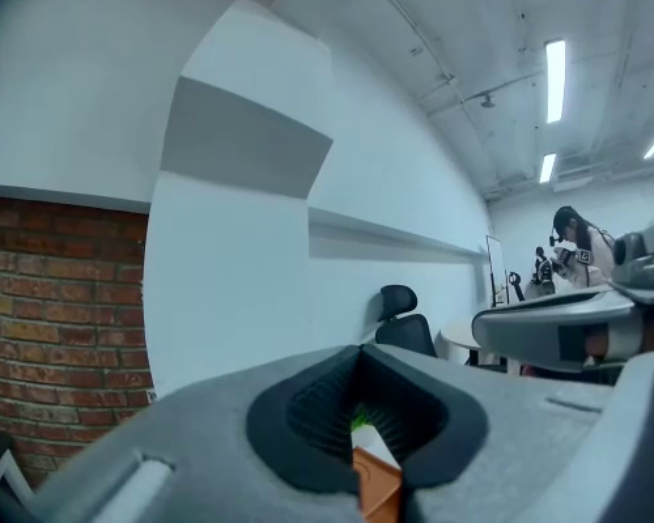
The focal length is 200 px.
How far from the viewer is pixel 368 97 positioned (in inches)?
38.56

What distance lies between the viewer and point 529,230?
285.0cm

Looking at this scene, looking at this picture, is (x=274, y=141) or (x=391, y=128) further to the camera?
(x=391, y=128)

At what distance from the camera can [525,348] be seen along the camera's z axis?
0.233ft

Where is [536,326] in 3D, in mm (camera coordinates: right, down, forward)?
(104, 35, 64)

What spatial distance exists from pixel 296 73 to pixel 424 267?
1408mm

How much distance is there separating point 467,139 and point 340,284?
273.8cm

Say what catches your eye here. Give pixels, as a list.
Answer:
- orange container (376, 489)

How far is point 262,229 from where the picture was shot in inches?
20.19

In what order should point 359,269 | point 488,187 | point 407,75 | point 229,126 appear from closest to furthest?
point 229,126, point 359,269, point 407,75, point 488,187

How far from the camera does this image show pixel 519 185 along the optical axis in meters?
2.762

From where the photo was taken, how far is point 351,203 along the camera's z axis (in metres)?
0.759

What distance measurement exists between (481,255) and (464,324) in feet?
5.889

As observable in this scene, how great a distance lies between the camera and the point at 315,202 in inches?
25.83

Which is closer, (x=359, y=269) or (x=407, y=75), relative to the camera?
(x=359, y=269)

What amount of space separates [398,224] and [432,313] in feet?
2.889

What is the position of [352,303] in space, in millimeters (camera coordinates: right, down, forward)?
(117, 202, 915)

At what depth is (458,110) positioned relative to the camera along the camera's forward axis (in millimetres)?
1546
